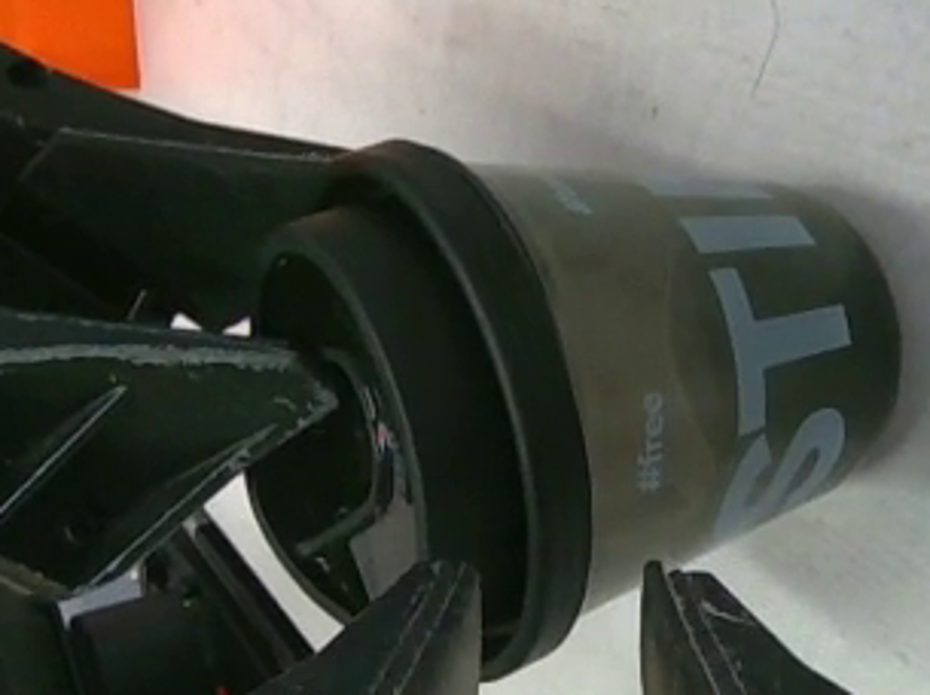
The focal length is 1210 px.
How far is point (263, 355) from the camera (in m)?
0.188
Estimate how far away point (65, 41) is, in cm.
53.8
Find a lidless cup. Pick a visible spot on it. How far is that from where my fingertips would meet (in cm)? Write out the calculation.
Where the fingertips would meet: at (539, 537), depth ≈ 14.9 cm
Lidless cup: at (608, 373), depth ≈ 17.2 cm
Ahead = object depth - fingertip depth = 17.2 - 14.9 = 2.3 cm
Right of the fingertips ≈ 0.9 cm
Down from the fingertips ≈ -2.1 cm
Distance = √(ahead² + right² + down²) = √(2.3² + 0.9² + (-2.1)²) = 3.2 cm
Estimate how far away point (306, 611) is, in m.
0.512
